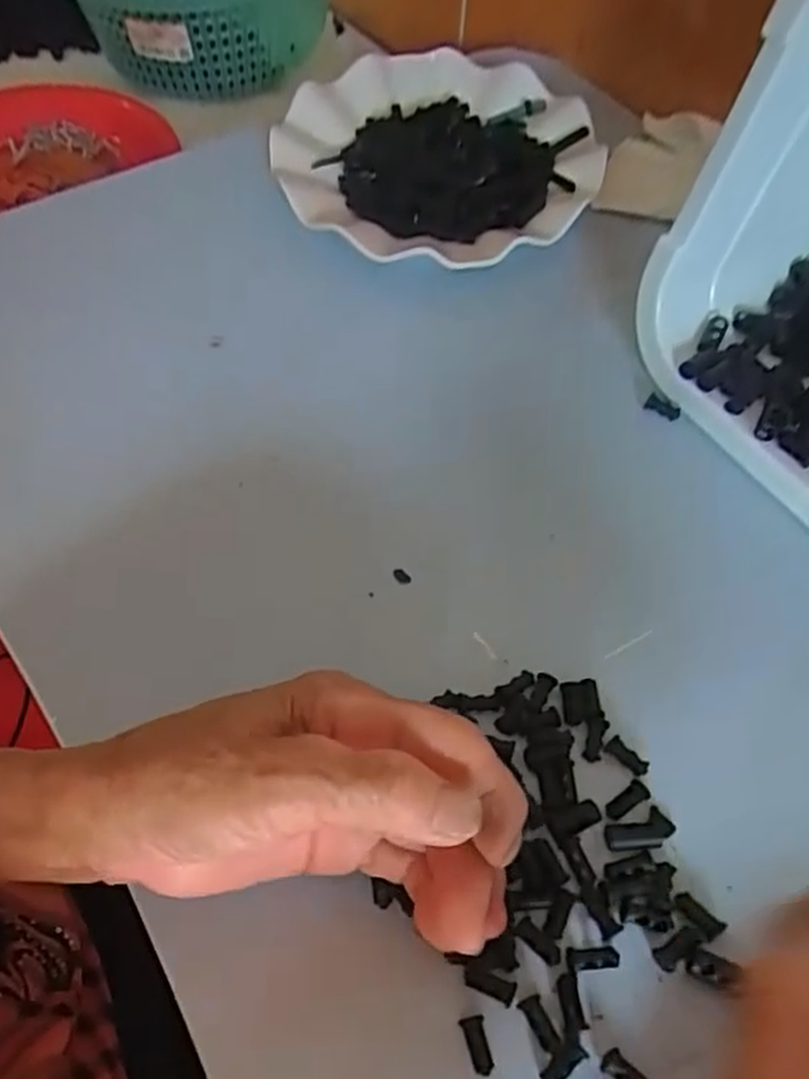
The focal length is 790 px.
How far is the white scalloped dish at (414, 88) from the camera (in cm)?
43.7
